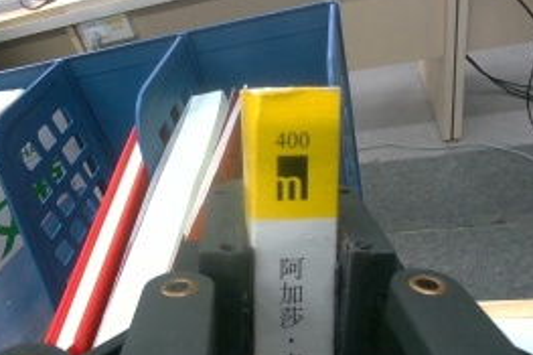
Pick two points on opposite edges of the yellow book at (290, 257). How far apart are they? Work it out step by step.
True size ~ 1.5 cm
Edges: (254, 257), (335, 257)
Apparent size = 335 - 254 = 81 px
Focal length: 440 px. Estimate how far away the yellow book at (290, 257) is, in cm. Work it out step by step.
Depth = focal length * true size / apparent size = 440 * 1.5 / 81 = 8.1 cm
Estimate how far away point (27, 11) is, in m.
1.511
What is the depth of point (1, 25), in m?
1.520
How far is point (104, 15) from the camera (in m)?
1.431
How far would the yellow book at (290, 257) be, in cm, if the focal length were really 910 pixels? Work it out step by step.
Depth = focal length * true size / apparent size = 910 * 1.5 / 81 = 16.9 cm
